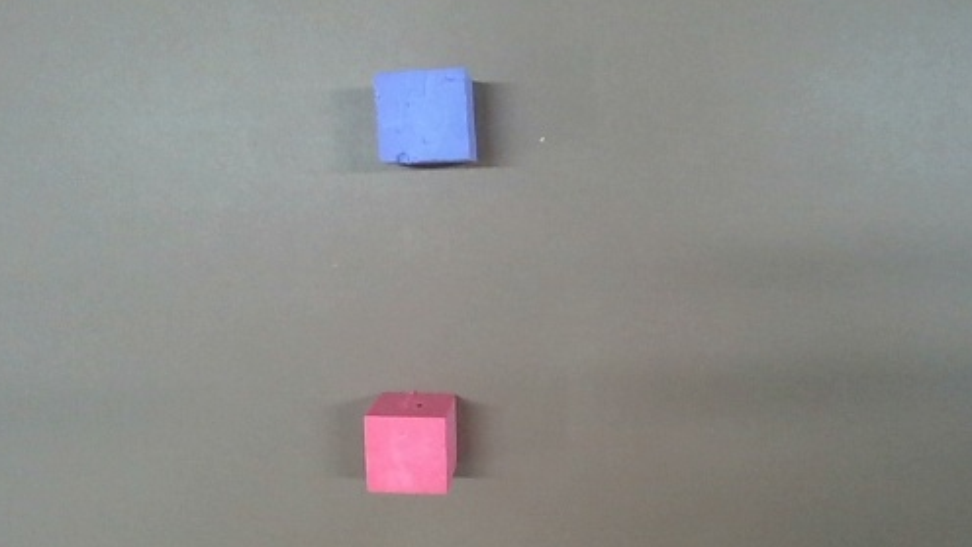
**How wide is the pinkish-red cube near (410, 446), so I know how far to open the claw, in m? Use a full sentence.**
In reality, the pinkish-red cube near (410, 446) is 0.067 metres wide.

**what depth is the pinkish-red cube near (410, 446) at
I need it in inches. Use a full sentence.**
The camera sees the pinkish-red cube near (410, 446) at a depth of 21.6 inches.

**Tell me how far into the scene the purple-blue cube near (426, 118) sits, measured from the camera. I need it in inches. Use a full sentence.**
The range from the camera to the purple-blue cube near (426, 118) is 19.8 inches.

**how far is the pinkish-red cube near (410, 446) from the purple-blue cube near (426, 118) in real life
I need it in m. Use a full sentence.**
Measured in 3D, the distance from the purple-blue cube near (426, 118) to the pinkish-red cube near (410, 446) is 0.229 metres.

